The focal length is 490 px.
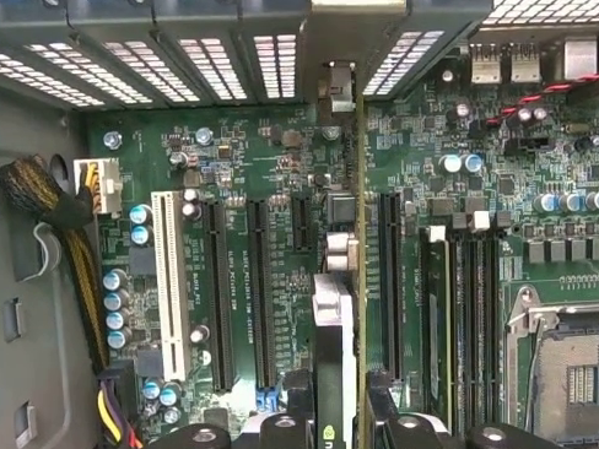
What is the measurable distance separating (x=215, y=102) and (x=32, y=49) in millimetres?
92

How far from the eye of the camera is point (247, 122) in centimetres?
22.8

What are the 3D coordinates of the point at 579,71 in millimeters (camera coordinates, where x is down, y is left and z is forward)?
(-65, -118, 200)

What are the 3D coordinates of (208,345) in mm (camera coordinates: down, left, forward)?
(58, 44, 232)

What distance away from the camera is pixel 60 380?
0.203 meters

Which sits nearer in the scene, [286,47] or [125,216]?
[286,47]

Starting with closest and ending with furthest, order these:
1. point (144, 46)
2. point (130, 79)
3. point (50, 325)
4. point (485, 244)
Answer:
point (144, 46)
point (130, 79)
point (50, 325)
point (485, 244)

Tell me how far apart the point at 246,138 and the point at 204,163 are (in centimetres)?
2.3

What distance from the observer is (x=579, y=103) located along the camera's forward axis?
0.221 metres

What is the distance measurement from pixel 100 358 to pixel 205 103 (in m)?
0.129

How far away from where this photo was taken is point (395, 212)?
22.6 centimetres

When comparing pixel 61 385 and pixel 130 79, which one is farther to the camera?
pixel 61 385

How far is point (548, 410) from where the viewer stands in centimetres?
23.4

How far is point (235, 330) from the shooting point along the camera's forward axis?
0.764 feet

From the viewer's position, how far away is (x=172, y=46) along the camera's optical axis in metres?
0.137

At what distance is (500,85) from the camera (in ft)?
0.726

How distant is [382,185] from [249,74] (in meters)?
0.089

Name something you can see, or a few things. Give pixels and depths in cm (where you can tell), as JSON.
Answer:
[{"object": "gpu", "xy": [335, 341]}, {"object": "bare processor socket", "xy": [581, 385], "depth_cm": 23.4}]
